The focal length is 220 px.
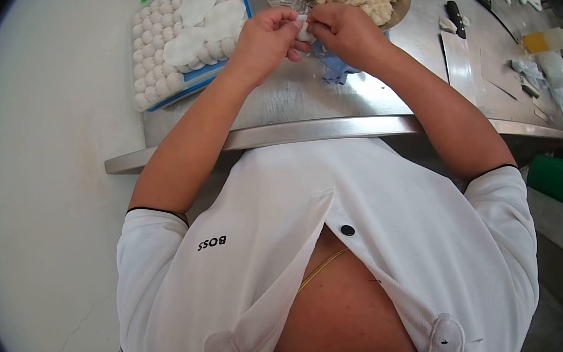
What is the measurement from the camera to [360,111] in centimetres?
41.7

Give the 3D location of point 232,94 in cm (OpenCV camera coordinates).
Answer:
(-5.8, -9.6, 23.7)

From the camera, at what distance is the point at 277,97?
433mm

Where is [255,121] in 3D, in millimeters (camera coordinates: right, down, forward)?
(-57, -117, 451)

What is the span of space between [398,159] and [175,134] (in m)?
0.280

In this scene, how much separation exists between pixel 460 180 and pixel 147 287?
39.2 centimetres

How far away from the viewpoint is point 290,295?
122 mm

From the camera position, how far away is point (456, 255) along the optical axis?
0.122 meters

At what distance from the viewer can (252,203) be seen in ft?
0.688

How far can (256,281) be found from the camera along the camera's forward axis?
134 mm

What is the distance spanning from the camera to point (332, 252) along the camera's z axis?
0.524ft

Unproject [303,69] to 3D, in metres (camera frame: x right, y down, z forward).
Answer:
(0.044, -0.224, 0.413)

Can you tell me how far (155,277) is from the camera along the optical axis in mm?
166

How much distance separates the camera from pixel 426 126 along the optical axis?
9.21 inches
